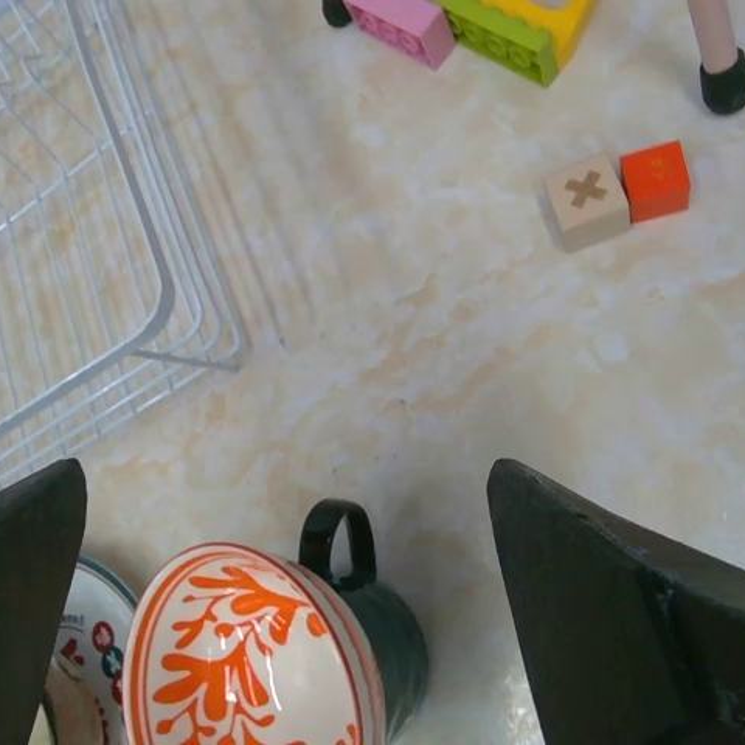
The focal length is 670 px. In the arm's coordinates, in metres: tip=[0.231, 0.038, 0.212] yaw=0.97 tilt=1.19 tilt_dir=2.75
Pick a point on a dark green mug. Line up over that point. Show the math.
Dark green mug: pixel (388, 621)
Where the gripper would land: (487, 521)
Gap right in the image ≈ -0.038 m
Gap up in the image ≈ -0.044 m
Image right, in the arm's axes = (cos(yaw), sin(yaw)) = (cos(0.97), sin(0.97)) = (0.565, 0.825)
Image up, in the arm's axes = (-sin(yaw), cos(yaw)) = (-0.825, 0.565)
Move = gap right × image right + gap up × image up = -0.038 × (0.565, 0.825) + (-0.044) × (-0.825, 0.565) = (0.015, -0.056) m
New position = tip + move = (0.231, 0.038) + (0.015, -0.056) = (0.246, -0.018) m
Length of the move = √(0.015² + (-0.056)²) = 0.058 m
Lined up already (within 0.02 m)? 0.058 ≥ 0.02, so no
